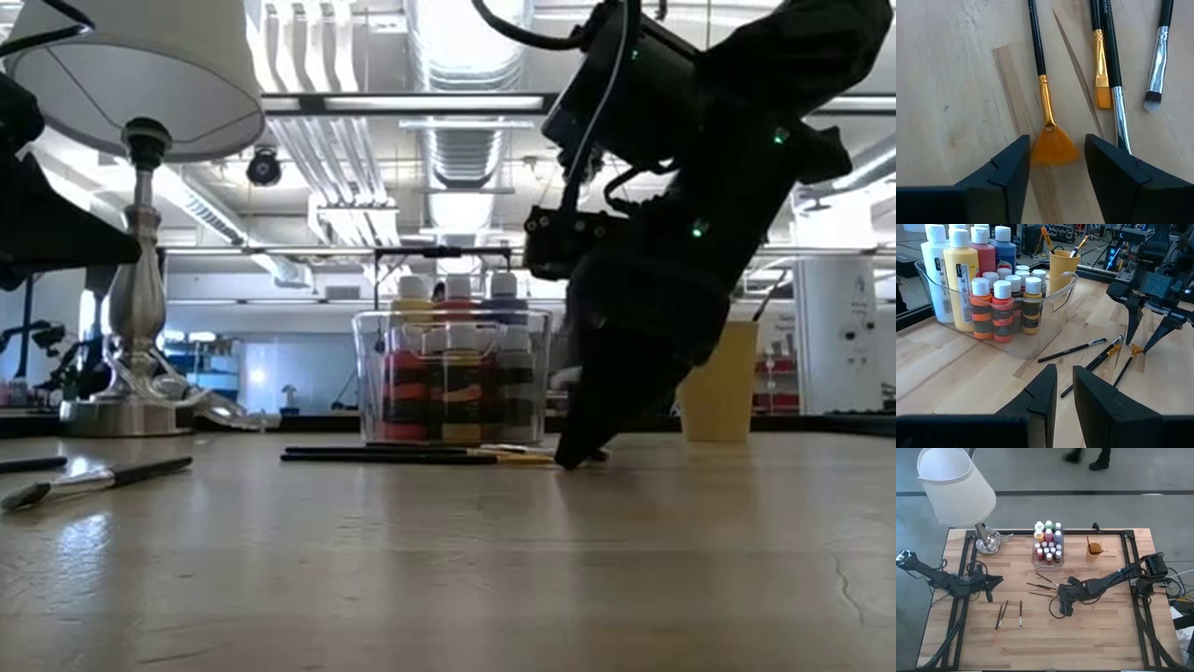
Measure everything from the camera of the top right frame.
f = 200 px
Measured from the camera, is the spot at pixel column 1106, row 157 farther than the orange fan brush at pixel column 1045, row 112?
no
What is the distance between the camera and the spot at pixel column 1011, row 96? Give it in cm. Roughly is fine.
12 cm
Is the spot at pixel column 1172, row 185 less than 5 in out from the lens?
yes
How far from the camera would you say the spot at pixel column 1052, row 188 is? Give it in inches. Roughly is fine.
4 in
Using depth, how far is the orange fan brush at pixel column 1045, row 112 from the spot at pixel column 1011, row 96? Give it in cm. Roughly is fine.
2 cm
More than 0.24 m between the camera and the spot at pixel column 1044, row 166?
no
